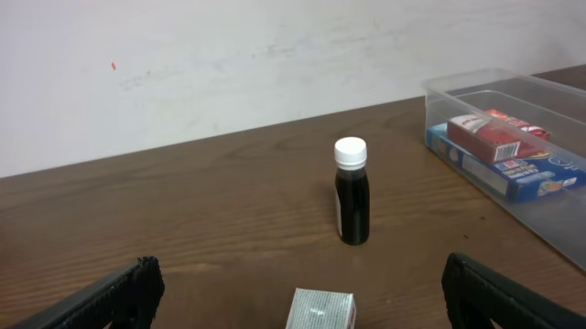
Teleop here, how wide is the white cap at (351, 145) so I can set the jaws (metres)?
0.030 m
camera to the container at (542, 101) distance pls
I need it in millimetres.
380 mm
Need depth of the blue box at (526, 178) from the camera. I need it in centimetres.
29.5 cm
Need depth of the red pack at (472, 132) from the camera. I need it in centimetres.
35.8 cm
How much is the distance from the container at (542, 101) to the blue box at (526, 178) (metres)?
0.155 m
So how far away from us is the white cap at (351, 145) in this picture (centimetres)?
27.8 cm
